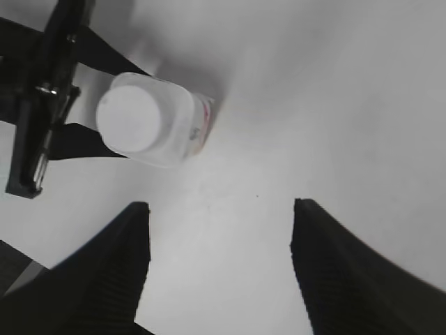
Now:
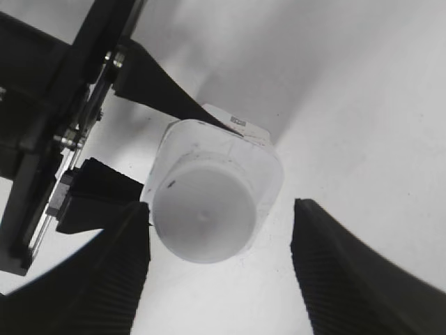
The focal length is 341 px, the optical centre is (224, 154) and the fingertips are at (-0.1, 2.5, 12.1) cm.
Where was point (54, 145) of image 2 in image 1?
[40, 96]
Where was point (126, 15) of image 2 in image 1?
[81, 12]
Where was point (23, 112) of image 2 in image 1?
[15, 69]
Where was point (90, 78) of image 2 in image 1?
[59, 55]
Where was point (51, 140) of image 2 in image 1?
[35, 90]
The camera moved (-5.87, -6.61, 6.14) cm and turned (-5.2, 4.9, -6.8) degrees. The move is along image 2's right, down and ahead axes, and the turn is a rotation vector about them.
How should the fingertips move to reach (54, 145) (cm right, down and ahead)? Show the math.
In image 1: (40, 96)
Lens distortion: small
Without the rotation = (40, 96) rotated by (5.2, -4.9, 6.8) degrees = (6, 35)
Parallax in y = 35 - 145 = -110 px
Pixels from centre = 35 - 154 = -119 px
Depth = (focal length * move down - pixels from centre * move ahead) / parallax = (341 * (-6.61) - (-119) * 6.14) / (-110) = (-2254.01 - (-730.66)) / (-110) = -1523.35 / (-110) = 13.8 cm
Right of the camera = (x - centre x) * depth / focal length = (54 - 224) * 13.8 / 341 = -6.9 cm
Down from the camera = (y - centre y) * depth / focal length = (145 - 154) * 13.8 / 341 = -0.4 cm
Offset = (right, down, depth) - fingertips = (-6.9, -0.4, 13.8) - (-0.1, 2.5, 12.1) = (-6.8, -2.9, 1.7) cm
Is that point where the fingertips would close? no
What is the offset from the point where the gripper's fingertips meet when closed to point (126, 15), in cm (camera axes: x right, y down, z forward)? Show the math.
In image 1: (81, 12)
Lens distortion: small
Without the rotation = (81, 12) rotated by (5.2, -4.9, 6.8) degrees = (59, -52)
Parallax in x = 59 - 126 = -67 px
Pixels from centre = 59 - 224 = -165 px
Depth = (focal length * move right - pixels from centre * move ahead) / parallax = (341 * (-5.87) - (-165) * 6.14) / (-67) = (-2001.67 - (-1013.1)) / (-67) = -988.57 / (-67) = 14.8 cm
Right of the camera = (x - centre x) * depth / focal length = (126 - 224) * 14.8 / 341 = -4.3 cm
Down from the camera = (y - centre y) * depth / focal length = (15 - 154) * 14.8 / 341 = -6.0 cm
Offset = (right, down, depth) - fingertips = (-4.3, -6.0, 14.8) - (-0.1, 2.5, 12.1) = (-4.2, -8.5, 2.7) cm
Is that point where the fingertips would close? no
